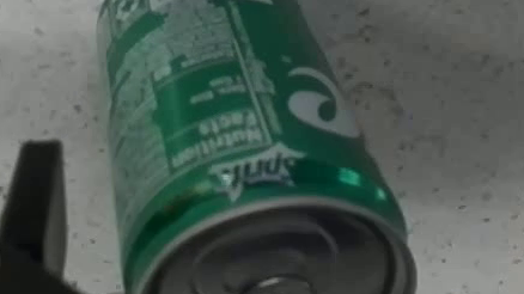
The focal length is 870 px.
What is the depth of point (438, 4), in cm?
25.5
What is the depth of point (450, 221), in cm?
30.9
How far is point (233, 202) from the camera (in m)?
0.16
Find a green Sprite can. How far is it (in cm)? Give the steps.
Position in the image: (266, 258)
Opposite edges: (113, 166), (362, 139)
Size in pixels = sqrt((362 - 113)**2 + (166 - 139)**2) = 250 px
Real size ~ 5.1 cm
Distance = focal length * real size / size in pixels = 870 * 5.1 / 250 = 17.7 cm
